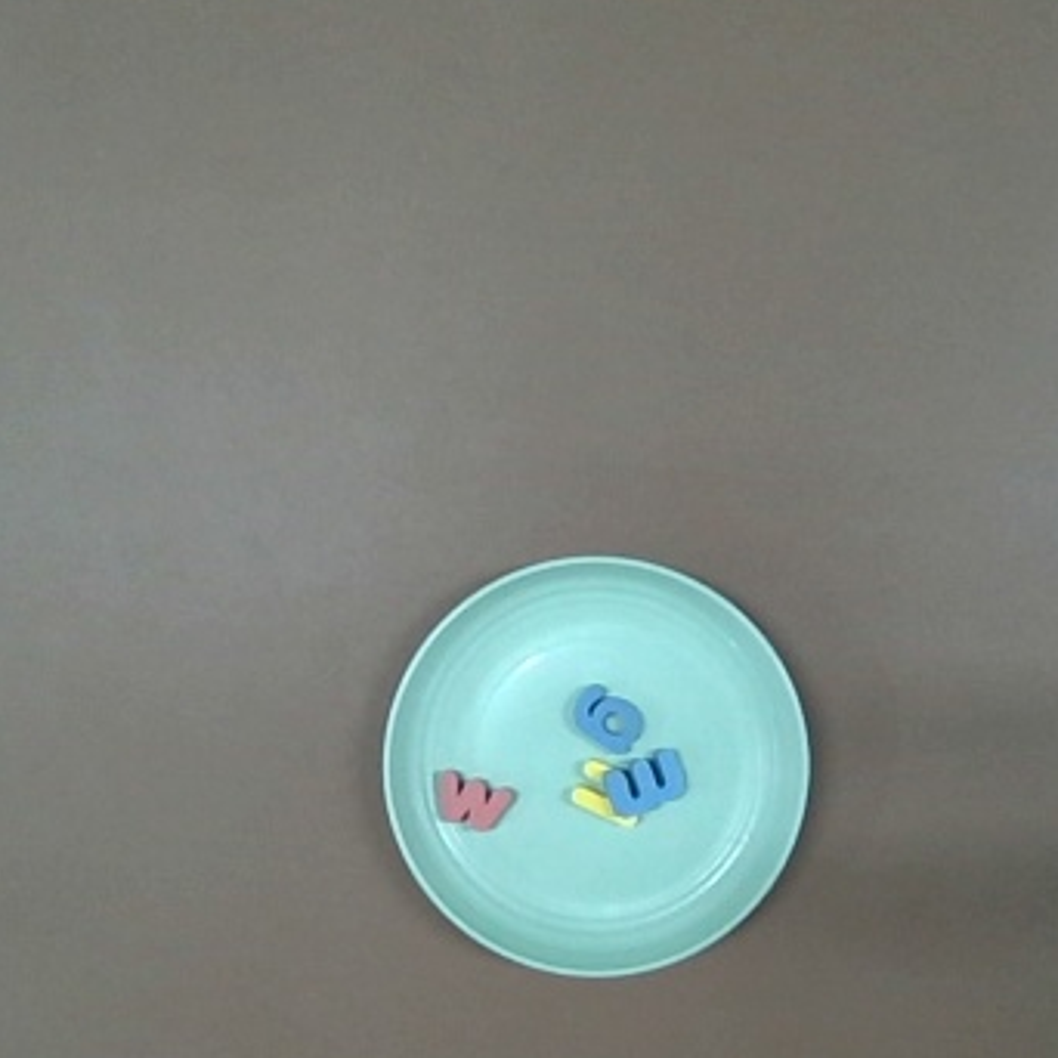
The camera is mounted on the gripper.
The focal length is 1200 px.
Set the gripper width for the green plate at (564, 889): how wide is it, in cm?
20.0 cm

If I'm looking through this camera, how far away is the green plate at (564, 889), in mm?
Approximately 591 mm.

